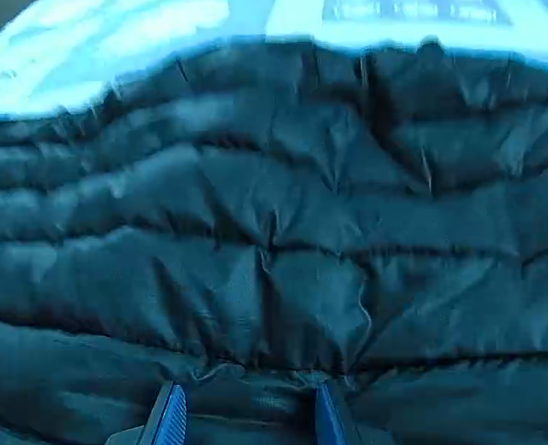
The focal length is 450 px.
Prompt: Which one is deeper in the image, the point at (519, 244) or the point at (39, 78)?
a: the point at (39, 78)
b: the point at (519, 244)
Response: a

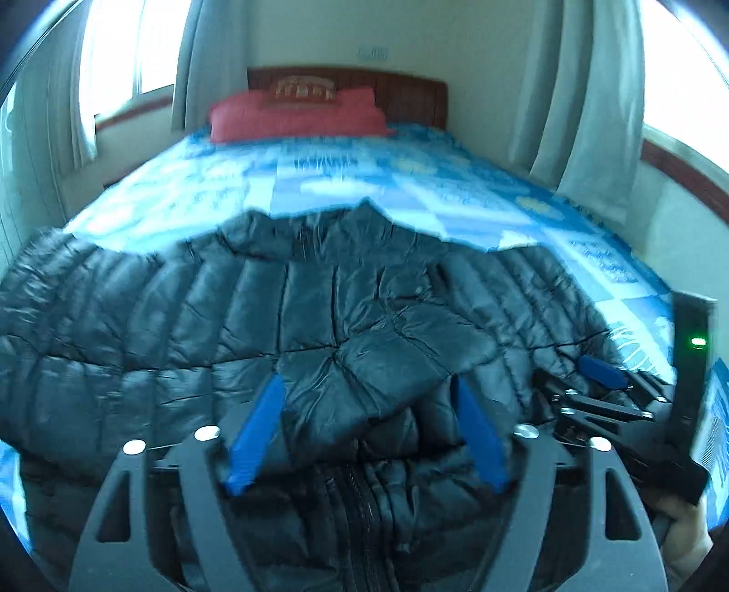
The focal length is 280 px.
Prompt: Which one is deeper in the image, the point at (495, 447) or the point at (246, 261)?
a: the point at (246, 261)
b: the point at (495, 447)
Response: a

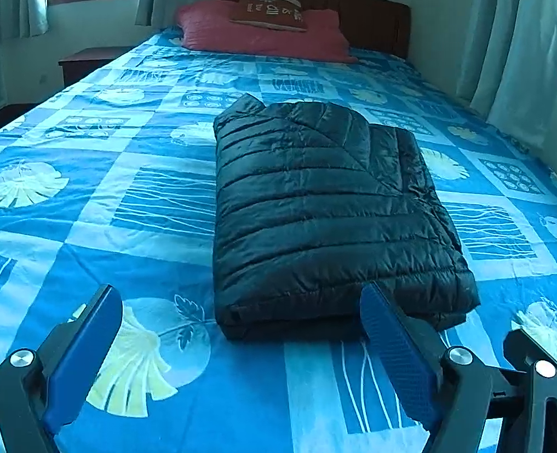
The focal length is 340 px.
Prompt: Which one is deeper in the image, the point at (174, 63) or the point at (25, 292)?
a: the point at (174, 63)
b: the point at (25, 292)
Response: a

